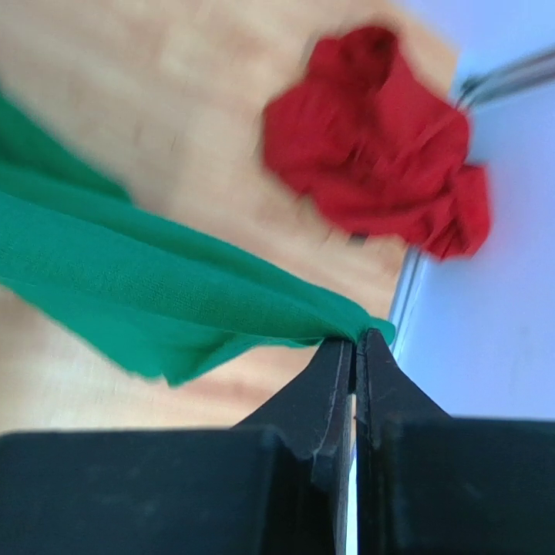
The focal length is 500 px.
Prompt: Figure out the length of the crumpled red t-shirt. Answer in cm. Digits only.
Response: 26.1

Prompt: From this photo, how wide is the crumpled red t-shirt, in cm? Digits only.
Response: 17.4

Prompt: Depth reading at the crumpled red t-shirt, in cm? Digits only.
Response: 46.9

